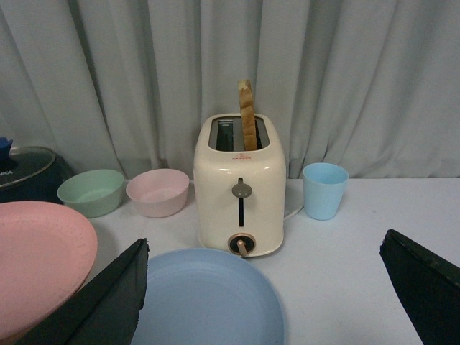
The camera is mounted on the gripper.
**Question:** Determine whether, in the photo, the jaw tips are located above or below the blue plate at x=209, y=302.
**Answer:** In the photo, the jaw tips are above the blue plate at x=209, y=302.

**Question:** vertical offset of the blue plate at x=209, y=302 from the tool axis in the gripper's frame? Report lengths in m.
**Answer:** Move 0.252 metres down.

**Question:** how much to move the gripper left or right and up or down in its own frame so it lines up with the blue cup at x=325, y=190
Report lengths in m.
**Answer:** Go 0.145 metres to the right and 0.183 metres down.

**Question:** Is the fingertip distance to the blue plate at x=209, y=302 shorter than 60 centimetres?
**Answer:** Yep.

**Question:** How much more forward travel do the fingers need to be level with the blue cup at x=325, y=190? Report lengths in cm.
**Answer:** Looks like 31.5 centimetres.

